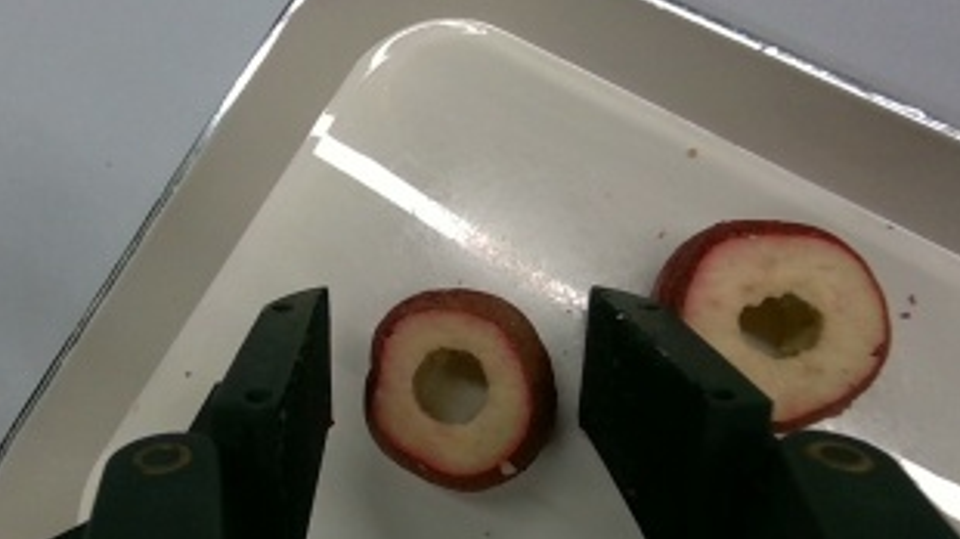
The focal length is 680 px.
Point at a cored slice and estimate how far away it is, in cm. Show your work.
Position in the image: (459, 388)
Edges: (461, 289), (461, 487)
Apparent size = 487 − 289 = 198 px
True size ≈ 2.8 cm
Depth = focal length × true size ÷ apparent size = 680 × 2.8 ÷ 198 = 9.6 cm
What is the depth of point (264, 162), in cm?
12.9
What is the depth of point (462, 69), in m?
0.13
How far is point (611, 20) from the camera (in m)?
0.11
